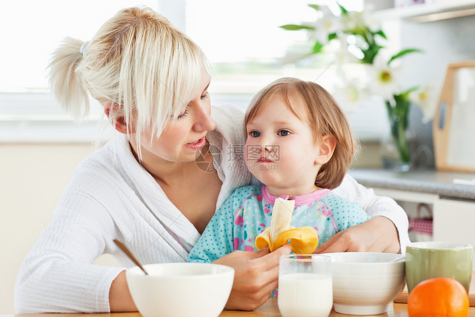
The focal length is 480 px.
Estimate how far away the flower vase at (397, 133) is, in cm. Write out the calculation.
Edges: (394, 94), (409, 164)
True size ~ 37.5 cm
Size in the image = sqrt((409 - 394)**2 + (164 - 94)**2) = 72 px
Distance = focal length * true size / size in the image = 480 * 37.5 / 72 = 250.0 cm
